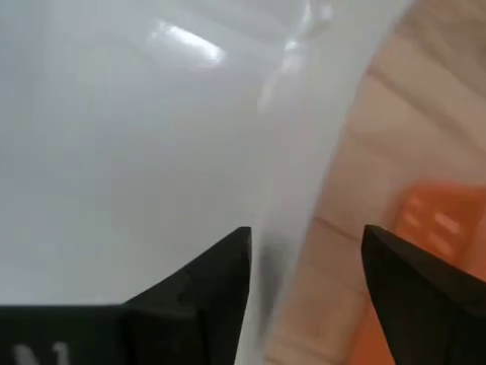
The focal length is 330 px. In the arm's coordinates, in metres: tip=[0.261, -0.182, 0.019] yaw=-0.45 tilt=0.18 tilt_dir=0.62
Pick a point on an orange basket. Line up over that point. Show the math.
Orange basket: at (459, 213)
Going straight down, the gripper lands at: (291, 210)
Error right in the picture ≈ 0.072 m
Error up in the picture ≈ -0.001 m
Picture right, in the arm's axes = (cos(yaw), sin(yaw)) = (cos(-0.45), sin(-0.45)) = (0.900, -0.435)
Picture up, in the arm's axes = (-sin(yaw), cos(yaw)) = (0.435, 0.900)
Move = error right × picture right + error up × picture up = 0.072 × (0.900, -0.435) + (-0.001) × (0.435, 0.900) = (0.064, -0.032) m
New position = tip + move = (0.261, -0.182) + (0.064, -0.032) = (0.325, -0.214) m
Length of the move = √(0.064² + (-0.032)²) = 0.072 m
Lined up before the move (within 0.02 m)? 0.072 ≥ 0.02, so no
